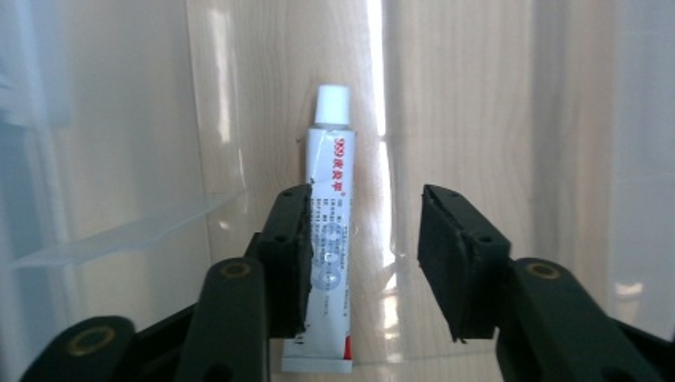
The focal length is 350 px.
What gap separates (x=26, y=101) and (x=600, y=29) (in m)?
0.281

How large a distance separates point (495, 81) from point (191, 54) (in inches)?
5.82

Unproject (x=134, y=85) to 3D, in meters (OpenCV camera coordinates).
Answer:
(-0.094, -0.049, 0.160)

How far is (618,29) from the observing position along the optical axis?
176 millimetres

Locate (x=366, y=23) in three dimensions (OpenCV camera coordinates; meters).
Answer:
(0.014, -0.080, 0.164)

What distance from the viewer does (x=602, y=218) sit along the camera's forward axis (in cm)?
18.3

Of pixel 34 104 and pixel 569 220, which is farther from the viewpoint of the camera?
pixel 569 220

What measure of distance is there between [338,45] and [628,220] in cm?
17.8

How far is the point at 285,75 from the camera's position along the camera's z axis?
164mm

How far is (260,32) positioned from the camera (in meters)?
0.161

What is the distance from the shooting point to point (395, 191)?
17.3 cm

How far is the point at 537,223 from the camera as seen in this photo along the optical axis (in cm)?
18.0

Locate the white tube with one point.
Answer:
[328, 239]

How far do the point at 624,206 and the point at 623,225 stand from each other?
1.0 centimetres

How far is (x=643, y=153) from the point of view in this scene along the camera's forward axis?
0.182 metres

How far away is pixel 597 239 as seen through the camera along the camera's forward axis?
0.184 meters
